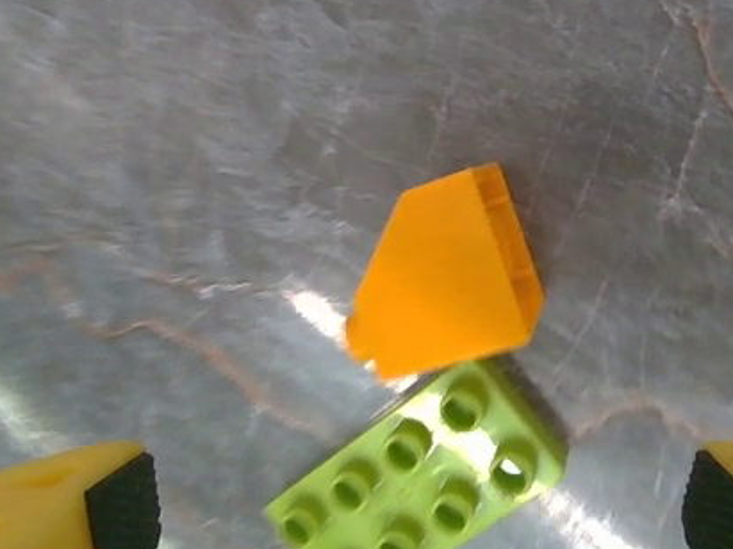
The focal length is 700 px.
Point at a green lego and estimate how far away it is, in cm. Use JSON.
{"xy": [420, 496], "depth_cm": 14.9}
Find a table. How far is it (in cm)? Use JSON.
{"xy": [107, 59], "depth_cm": 16.9}
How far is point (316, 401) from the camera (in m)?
0.164
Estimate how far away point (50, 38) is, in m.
0.173
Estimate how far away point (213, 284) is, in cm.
16.8
